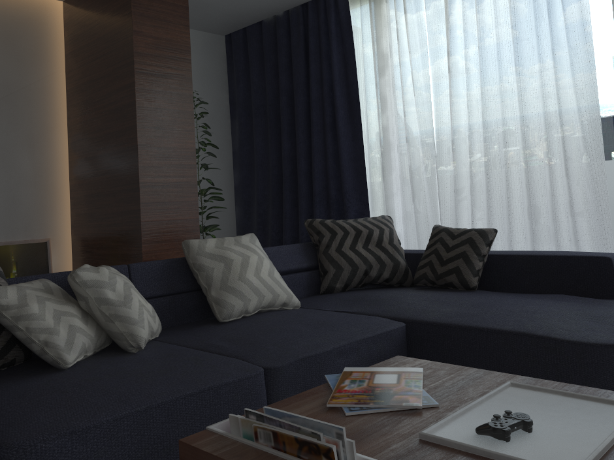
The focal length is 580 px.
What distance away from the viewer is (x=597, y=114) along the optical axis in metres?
3.35

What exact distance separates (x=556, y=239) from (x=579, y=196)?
0.98ft

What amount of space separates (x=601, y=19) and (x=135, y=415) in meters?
3.35

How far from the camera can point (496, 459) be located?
3.58ft

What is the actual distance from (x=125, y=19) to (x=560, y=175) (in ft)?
9.77

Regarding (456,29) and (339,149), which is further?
(339,149)

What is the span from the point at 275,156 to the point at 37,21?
2.22 meters

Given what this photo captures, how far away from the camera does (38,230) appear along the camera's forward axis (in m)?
4.38

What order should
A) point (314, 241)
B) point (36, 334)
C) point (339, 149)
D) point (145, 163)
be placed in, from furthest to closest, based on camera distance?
point (339, 149) > point (145, 163) > point (314, 241) > point (36, 334)

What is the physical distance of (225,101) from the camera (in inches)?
217

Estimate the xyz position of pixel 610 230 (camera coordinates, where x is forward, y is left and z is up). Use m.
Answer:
(3.37, -1.75, 0.00)

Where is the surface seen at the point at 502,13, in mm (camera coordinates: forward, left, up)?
(3710, -1293, 1428)

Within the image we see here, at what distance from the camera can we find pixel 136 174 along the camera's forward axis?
3.72 metres

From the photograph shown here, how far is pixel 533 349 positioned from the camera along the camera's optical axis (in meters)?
2.21

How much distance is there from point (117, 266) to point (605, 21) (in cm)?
308

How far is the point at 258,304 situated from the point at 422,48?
240 cm

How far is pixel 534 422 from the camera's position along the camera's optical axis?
1239 millimetres

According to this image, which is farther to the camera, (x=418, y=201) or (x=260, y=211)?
(x=260, y=211)

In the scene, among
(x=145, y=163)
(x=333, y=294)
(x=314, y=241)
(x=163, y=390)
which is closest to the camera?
(x=163, y=390)

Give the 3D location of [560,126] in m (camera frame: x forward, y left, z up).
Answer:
(3.46, -1.53, 0.62)

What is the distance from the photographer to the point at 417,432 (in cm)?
123

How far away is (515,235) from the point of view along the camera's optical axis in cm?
376

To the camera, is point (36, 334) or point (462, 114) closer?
point (36, 334)
